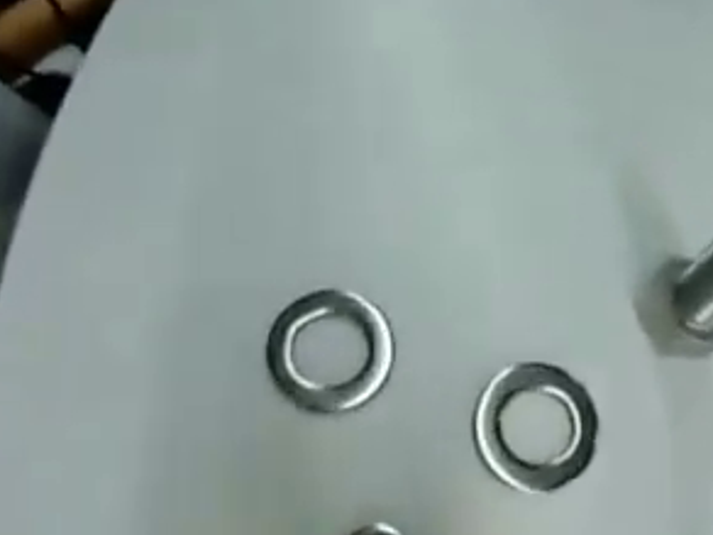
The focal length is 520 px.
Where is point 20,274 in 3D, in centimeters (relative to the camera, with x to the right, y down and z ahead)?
(-12.5, -0.1, 16.5)

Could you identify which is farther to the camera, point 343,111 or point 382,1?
point 382,1

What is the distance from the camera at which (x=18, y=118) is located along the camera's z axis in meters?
0.220

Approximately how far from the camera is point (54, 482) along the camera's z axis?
0.128 m

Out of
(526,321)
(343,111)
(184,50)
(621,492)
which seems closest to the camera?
(621,492)

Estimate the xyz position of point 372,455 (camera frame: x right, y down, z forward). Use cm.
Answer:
(0.4, 4.9, 13.0)

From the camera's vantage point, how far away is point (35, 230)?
175 millimetres

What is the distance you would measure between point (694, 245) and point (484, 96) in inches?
3.88

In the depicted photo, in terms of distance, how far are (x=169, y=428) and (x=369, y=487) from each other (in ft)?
0.194

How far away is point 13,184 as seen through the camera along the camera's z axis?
8.51 inches

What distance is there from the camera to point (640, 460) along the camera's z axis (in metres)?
0.125

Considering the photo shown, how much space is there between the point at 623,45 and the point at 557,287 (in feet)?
0.499

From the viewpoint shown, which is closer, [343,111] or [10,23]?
[343,111]

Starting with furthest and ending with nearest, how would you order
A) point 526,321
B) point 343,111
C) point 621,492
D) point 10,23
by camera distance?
point 10,23 → point 343,111 → point 526,321 → point 621,492

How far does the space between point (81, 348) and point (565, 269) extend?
157 mm

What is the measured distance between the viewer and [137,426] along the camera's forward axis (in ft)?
0.447

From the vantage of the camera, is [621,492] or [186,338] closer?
[621,492]

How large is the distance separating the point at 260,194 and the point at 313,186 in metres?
0.018

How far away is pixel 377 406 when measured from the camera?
0.137 metres

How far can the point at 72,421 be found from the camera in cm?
13.7

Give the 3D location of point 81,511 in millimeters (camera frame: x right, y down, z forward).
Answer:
(-81, 69, 123)

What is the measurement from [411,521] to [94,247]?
0.138m

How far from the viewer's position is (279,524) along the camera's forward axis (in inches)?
4.81
